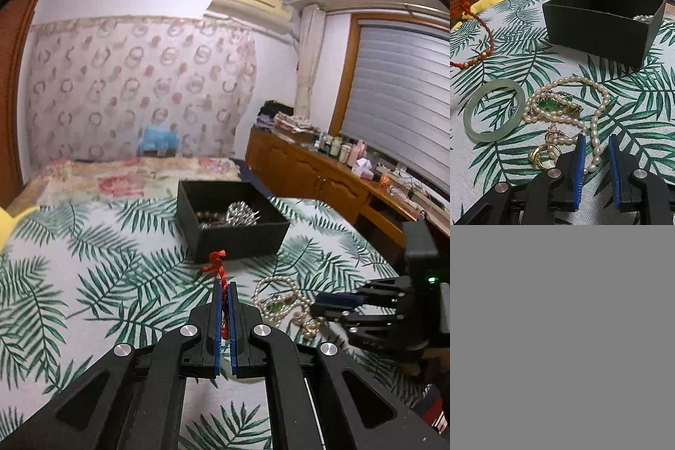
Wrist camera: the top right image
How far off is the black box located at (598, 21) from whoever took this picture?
Its depth is about 15.2 cm.
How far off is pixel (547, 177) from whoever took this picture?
Its depth is about 8.0 cm.
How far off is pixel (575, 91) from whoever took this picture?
Its depth is about 16.4 cm.
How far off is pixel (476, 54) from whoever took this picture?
Its depth is about 24.0 cm.
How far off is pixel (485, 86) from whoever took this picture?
Its depth is about 18.8 cm.
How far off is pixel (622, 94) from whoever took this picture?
Its depth is about 15.4 cm.
